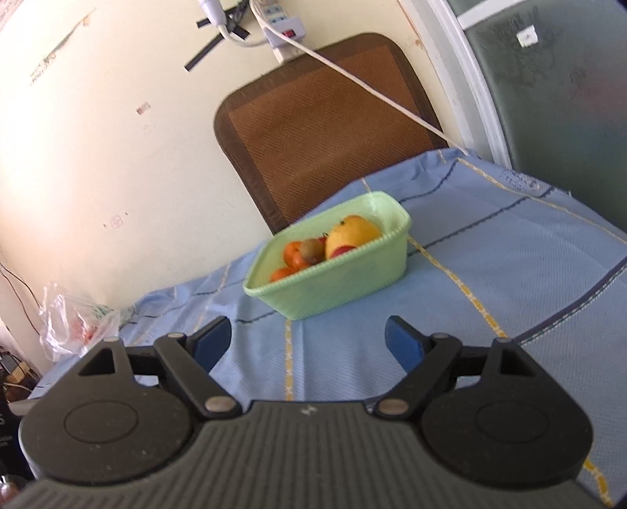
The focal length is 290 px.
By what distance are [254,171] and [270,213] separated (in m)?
0.087

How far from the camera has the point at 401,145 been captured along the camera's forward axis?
0.499 m

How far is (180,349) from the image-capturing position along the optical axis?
0.262 feet

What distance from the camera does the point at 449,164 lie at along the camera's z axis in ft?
1.386

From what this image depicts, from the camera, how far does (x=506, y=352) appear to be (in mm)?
72

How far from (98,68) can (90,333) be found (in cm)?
57.2

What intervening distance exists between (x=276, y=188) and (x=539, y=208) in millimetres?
426

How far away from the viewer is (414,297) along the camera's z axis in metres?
0.232

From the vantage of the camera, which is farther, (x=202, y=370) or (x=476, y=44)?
(x=476, y=44)

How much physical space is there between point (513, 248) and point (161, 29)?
2.264 ft

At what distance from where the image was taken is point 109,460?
0.033 meters

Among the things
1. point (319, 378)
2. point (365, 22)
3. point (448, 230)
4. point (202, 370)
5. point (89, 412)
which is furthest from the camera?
point (365, 22)

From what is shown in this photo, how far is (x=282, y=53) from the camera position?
0.415 metres

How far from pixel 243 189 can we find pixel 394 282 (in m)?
0.377

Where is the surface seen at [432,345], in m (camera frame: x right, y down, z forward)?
(0.043, 0.032, 0.090)

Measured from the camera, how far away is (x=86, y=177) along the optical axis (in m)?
0.519

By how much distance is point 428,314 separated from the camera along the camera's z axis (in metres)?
0.206

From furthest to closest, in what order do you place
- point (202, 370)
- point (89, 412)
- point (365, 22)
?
point (365, 22) → point (202, 370) → point (89, 412)

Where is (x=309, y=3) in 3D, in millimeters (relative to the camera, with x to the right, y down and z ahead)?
(4, -469, 402)

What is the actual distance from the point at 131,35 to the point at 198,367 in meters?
0.692

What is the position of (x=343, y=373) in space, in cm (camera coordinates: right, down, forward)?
(2.5, 8.7, 19.6)

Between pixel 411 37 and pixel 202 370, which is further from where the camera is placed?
pixel 411 37

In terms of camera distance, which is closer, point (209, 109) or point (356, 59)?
point (356, 59)
